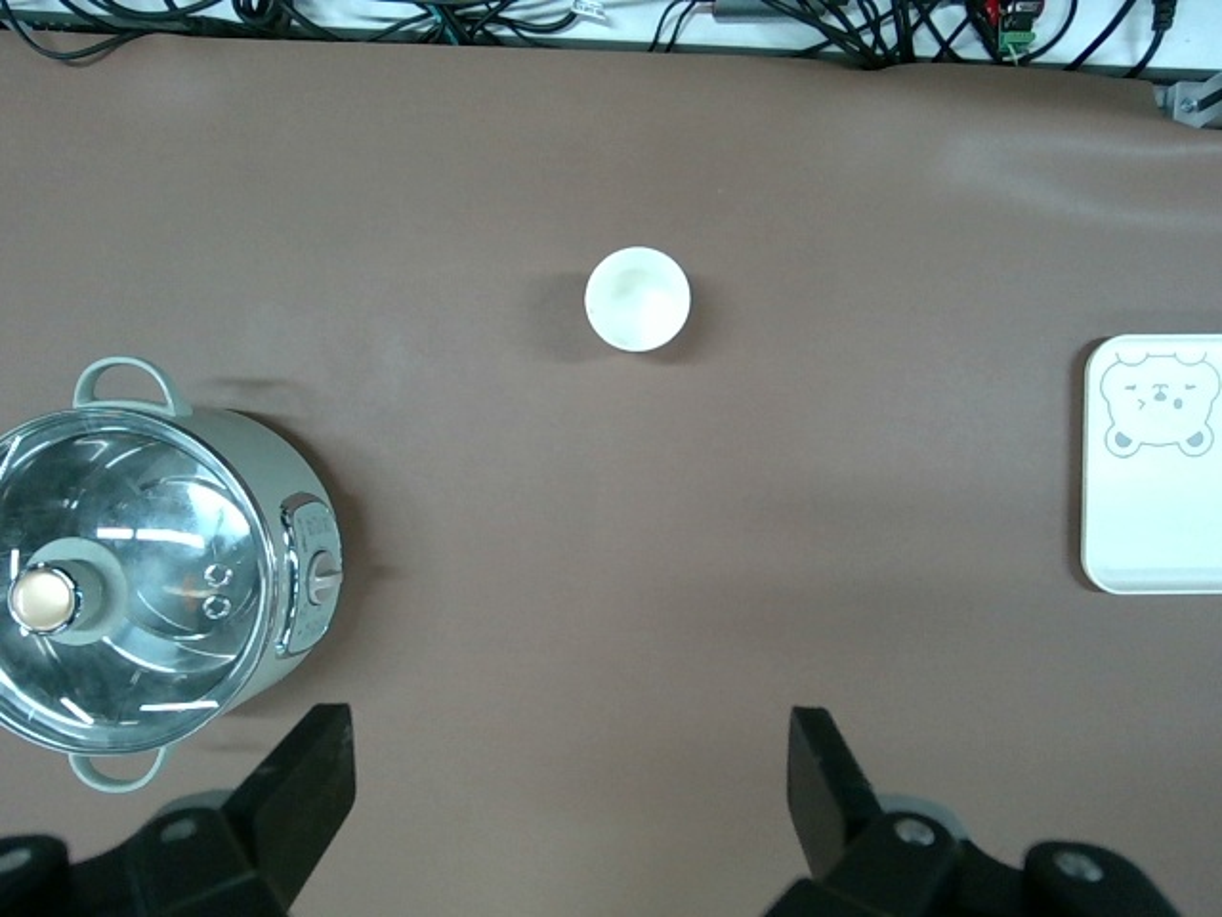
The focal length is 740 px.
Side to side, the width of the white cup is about 7.9 centimeters.
